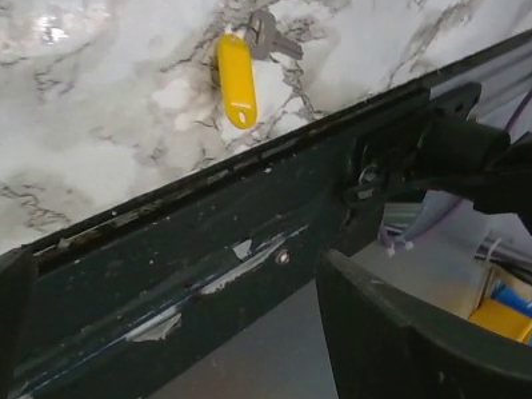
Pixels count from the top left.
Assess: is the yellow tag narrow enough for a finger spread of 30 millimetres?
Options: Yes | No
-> Yes
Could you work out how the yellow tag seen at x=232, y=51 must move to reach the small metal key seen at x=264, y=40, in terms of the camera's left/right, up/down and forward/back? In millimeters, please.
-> right 19 millimetres, up 12 millimetres, forward 23 millimetres
